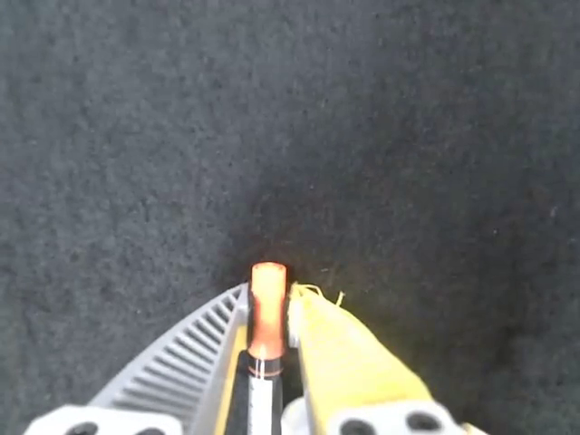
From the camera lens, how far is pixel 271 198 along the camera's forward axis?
13.6cm

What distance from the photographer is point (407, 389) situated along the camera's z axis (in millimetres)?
87

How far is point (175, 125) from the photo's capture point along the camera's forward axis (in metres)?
0.130

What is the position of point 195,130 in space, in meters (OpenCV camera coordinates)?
(-0.027, -0.027, 0.130)

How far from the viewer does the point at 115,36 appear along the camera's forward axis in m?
0.124

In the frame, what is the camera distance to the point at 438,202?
131 millimetres

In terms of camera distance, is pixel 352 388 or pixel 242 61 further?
pixel 242 61

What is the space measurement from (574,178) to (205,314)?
4.68 inches

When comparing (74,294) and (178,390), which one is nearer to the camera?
(178,390)

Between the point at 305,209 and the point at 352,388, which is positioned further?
the point at 305,209

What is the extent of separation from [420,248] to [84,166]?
112mm

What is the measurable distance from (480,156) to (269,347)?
3.55 inches

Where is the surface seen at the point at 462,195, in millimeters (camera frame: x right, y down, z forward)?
(58, -6, 130)

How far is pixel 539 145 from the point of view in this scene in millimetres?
126

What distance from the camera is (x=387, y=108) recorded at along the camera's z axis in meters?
0.126

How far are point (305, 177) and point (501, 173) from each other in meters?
0.061

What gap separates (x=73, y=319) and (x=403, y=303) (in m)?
0.115

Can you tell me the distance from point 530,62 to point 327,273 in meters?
0.089

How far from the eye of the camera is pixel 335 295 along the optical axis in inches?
5.66

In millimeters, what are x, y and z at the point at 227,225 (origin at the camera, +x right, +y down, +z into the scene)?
(-18, 4, 138)

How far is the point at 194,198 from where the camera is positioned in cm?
13.6
